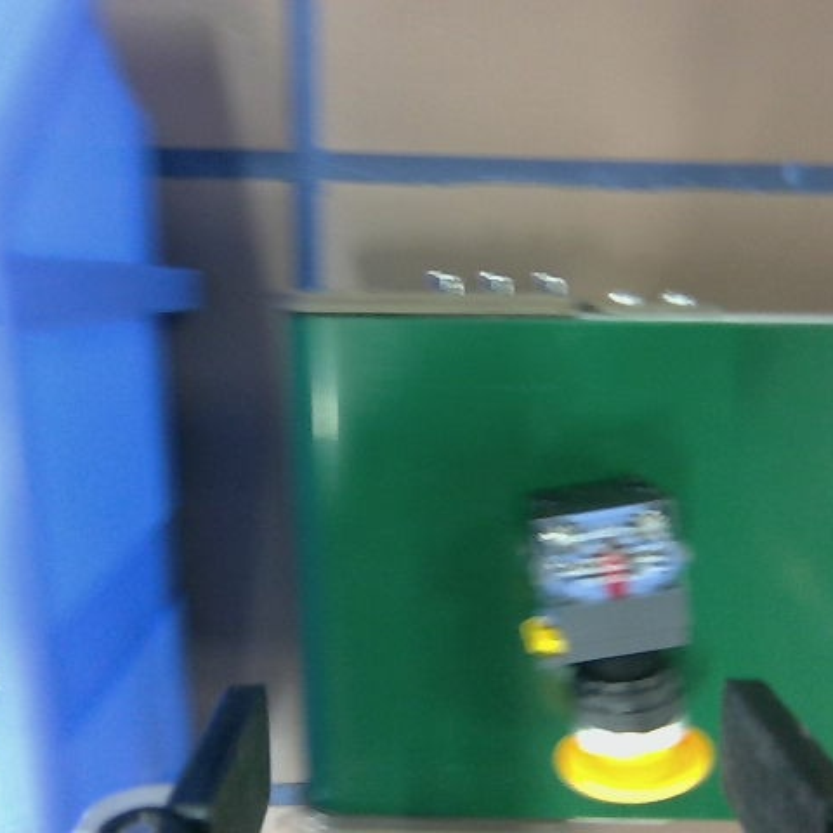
From where the picture was taken, the blue bin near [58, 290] is about 18.8 cm away.
Compared with the fingertips, the blue bin sits off to the side by 9.9 cm left.
In image space, the end effector points at the blue bin after moving up.
